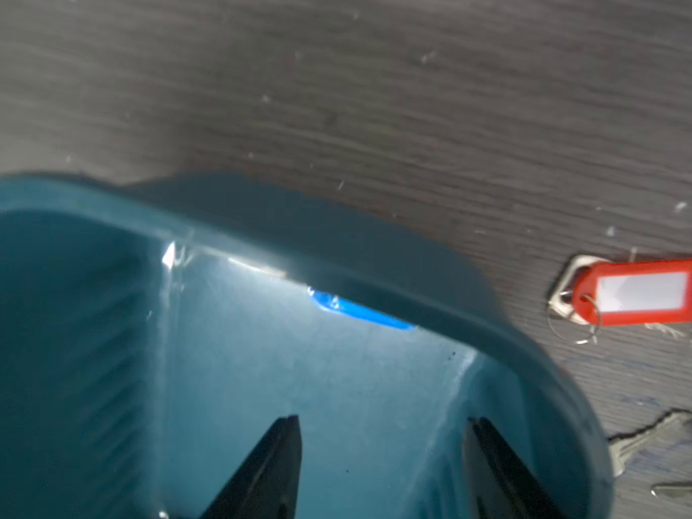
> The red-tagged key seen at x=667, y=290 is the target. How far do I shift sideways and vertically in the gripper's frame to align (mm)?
Right: 94 mm, up: 20 mm.
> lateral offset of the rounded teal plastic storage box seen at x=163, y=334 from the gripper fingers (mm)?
Left: 100 mm.
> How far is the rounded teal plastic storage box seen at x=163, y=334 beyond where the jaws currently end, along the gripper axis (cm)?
5.2 cm.
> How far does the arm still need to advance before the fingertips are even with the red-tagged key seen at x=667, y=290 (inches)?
1.4 in.
